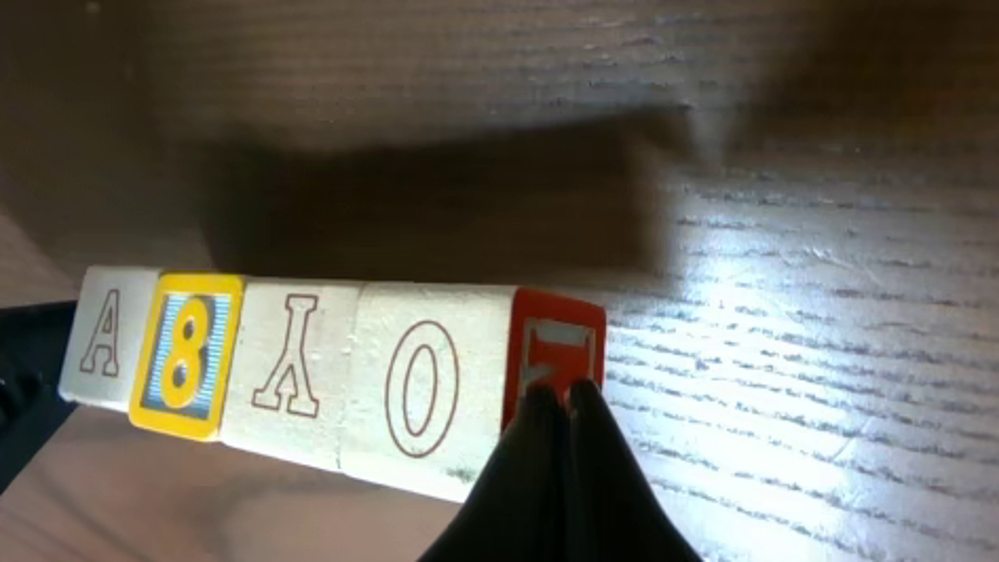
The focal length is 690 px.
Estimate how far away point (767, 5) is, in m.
0.111
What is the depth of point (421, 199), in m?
0.150
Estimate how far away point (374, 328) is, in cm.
11.4
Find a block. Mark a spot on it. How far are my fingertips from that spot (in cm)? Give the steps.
Where the fingertips would meet: pixel (541, 439), depth ≈ 9.5 cm
Block: pixel (288, 372), depth ≈ 12.2 cm
Ahead = object depth − fingertip depth = 12.2 − 9.5 = 2.7 cm
Right of the fingertips ≈ -4.5 cm
Down from the fingertips ≈ -0.2 cm
Distance = √(ahead² + right² + down²) = √(2.7² + (-4.5)² + (-0.2)²) = 5.3 cm
